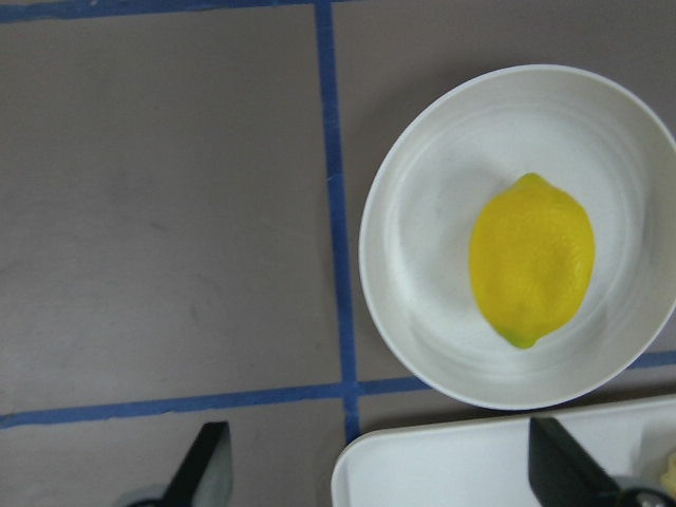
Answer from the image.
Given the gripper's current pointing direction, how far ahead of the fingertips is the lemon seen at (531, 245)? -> 3.7 in more.
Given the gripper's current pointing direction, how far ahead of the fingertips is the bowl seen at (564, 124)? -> 5.5 in more.
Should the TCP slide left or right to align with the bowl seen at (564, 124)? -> My answer: right.
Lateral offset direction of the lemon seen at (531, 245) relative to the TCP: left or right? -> right
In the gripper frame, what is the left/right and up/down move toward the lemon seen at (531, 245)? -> It's 3.3 in right and 2.0 in up in the gripper's frame.
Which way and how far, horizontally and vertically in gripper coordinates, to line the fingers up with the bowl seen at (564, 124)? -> The in-plane displacement from the gripper axis to the bowl seen at (564, 124) amounts to 4.7 in right and 4.7 in up.
